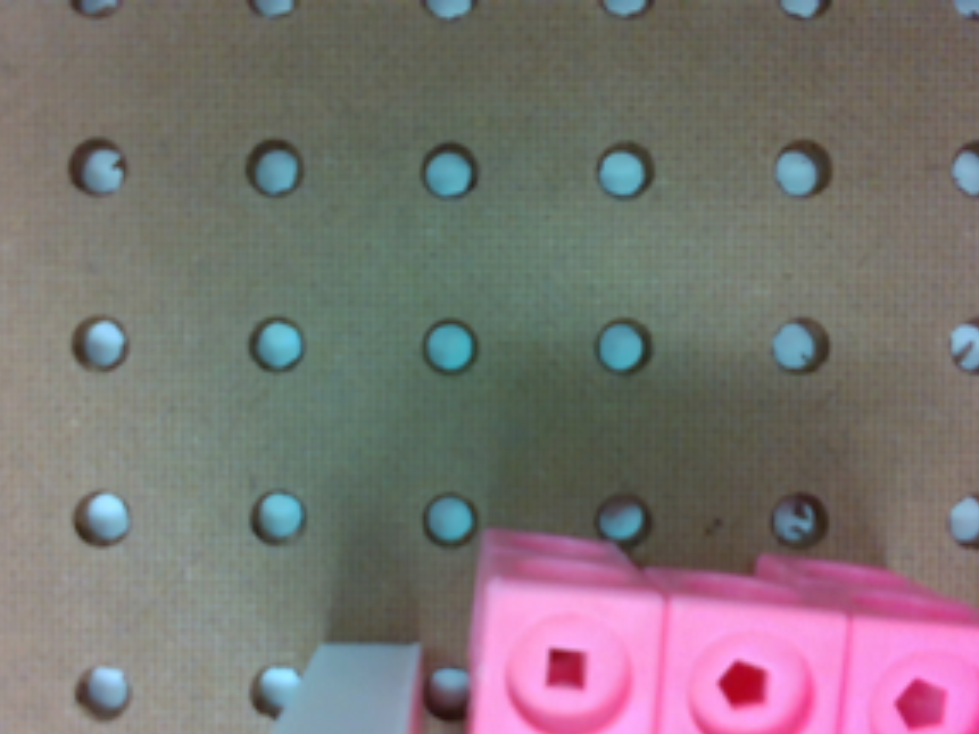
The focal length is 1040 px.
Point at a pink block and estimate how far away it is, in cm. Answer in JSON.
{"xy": [752, 657], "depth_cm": 11.4}
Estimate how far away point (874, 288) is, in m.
0.151
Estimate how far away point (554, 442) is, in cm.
15.2
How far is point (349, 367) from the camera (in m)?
0.151
